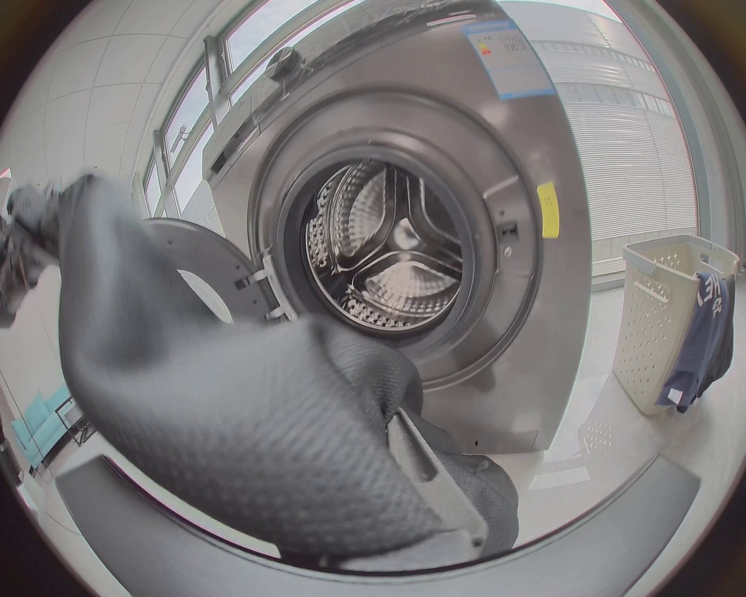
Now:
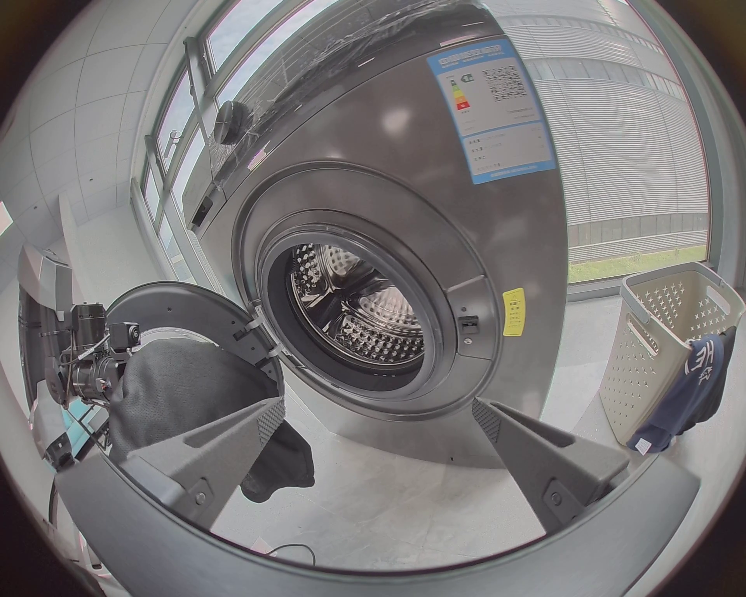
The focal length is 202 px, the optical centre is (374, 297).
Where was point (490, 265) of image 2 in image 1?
[521, 163]
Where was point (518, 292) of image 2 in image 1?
[549, 186]
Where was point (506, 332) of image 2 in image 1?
[545, 233]
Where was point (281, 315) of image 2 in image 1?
[292, 269]
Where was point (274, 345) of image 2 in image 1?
[277, 305]
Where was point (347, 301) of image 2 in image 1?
[353, 283]
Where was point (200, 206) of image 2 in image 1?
[222, 151]
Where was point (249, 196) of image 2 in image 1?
[286, 125]
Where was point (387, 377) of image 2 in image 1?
[405, 339]
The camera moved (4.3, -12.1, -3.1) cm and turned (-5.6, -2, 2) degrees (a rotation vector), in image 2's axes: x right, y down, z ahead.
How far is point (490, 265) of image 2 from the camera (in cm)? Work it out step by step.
Same point in image 1: (521, 163)
Lens distortion: too large to triangulate
Estimated depth ≈ 15.8 cm
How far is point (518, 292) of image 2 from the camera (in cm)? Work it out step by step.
Same point in image 1: (549, 186)
Lens distortion: too large to triangulate
Estimated depth ≈ 15.6 cm
